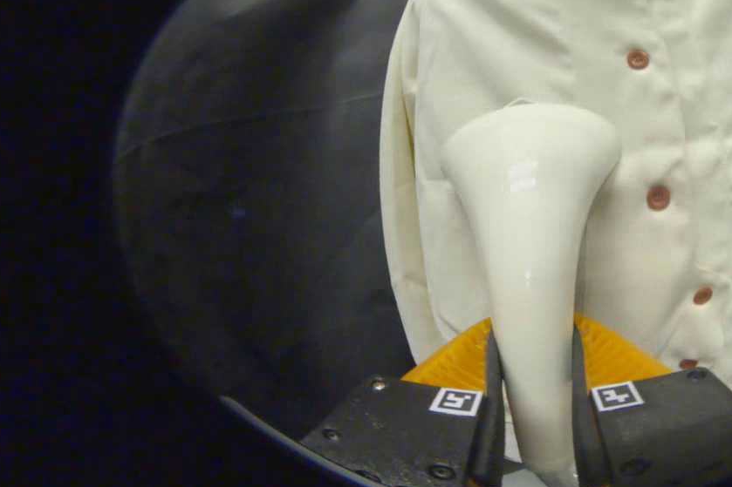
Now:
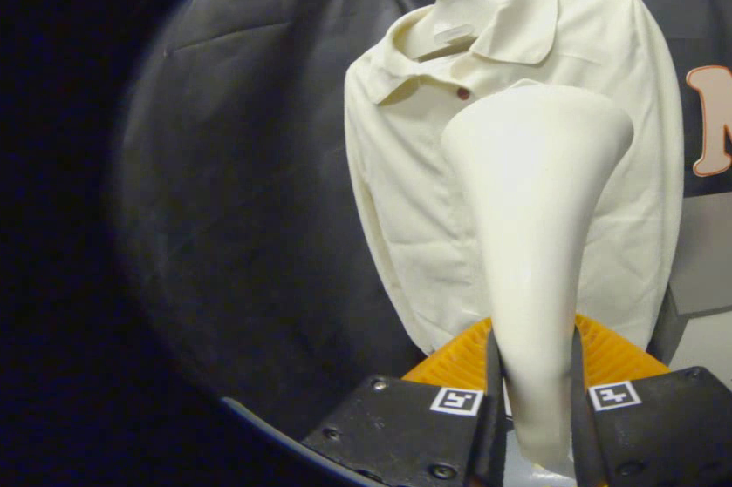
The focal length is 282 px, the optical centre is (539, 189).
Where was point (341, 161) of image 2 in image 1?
[359, 114]
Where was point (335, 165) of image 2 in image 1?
[350, 116]
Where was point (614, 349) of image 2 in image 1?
on the gripper
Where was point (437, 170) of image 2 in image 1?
[554, 39]
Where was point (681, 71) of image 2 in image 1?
out of view
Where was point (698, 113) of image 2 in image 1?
out of view
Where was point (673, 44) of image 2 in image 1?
out of view
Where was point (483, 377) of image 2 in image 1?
on the gripper
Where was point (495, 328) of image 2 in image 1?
on the gripper
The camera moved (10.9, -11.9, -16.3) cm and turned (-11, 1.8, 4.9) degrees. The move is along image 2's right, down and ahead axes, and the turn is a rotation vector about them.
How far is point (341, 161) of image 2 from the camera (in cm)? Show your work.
Same point in image 1: (359, 114)
Lens distortion: too large to triangulate
Depth ≈ 51.5 cm
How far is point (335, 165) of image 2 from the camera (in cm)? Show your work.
Same point in image 1: (350, 116)
Lens distortion: too large to triangulate
Depth ≈ 50.2 cm
